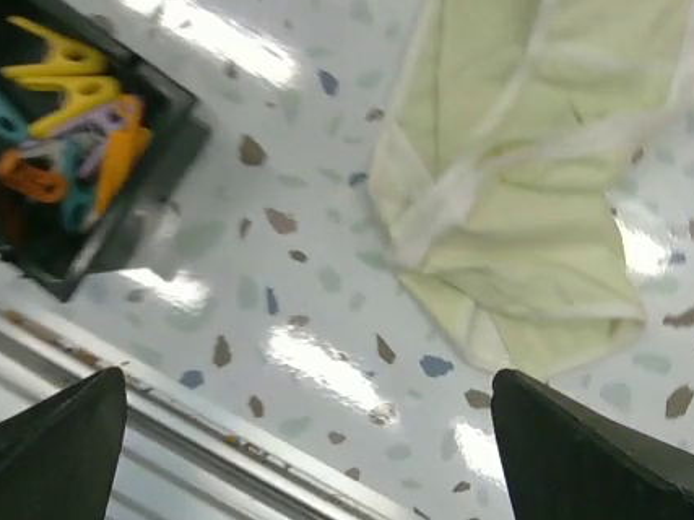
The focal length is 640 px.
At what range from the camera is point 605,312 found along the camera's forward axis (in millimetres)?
335

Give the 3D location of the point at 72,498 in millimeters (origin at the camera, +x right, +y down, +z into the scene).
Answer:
(-50, 44, 111)

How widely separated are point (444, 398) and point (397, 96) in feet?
0.571

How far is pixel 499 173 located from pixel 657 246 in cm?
11.0

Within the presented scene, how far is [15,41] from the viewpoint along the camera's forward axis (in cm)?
37.1

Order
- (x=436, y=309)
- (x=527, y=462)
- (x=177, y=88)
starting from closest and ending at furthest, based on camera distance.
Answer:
1. (x=527, y=462)
2. (x=177, y=88)
3. (x=436, y=309)

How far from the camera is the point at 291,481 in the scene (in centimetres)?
37.8

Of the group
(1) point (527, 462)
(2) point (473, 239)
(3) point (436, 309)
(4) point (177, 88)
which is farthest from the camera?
(3) point (436, 309)

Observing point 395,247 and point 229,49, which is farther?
point 229,49

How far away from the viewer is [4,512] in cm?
8.6

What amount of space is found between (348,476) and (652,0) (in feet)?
0.970

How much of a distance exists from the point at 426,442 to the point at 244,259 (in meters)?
0.152

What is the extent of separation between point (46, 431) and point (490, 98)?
12.35 inches

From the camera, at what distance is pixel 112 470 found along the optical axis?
0.441 feet

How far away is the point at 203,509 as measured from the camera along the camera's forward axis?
381mm

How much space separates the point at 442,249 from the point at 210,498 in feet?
0.681

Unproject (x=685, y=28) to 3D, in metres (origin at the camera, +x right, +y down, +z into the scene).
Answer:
(0.158, -0.108, 0.315)

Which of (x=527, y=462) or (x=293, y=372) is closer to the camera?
(x=527, y=462)

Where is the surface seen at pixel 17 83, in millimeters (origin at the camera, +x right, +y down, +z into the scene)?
(-194, -103, 372)

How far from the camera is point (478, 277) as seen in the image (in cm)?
34.4

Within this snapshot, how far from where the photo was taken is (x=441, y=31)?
363 millimetres

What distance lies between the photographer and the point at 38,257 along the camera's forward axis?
0.314 m

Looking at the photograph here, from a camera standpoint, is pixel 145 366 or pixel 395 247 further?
pixel 145 366
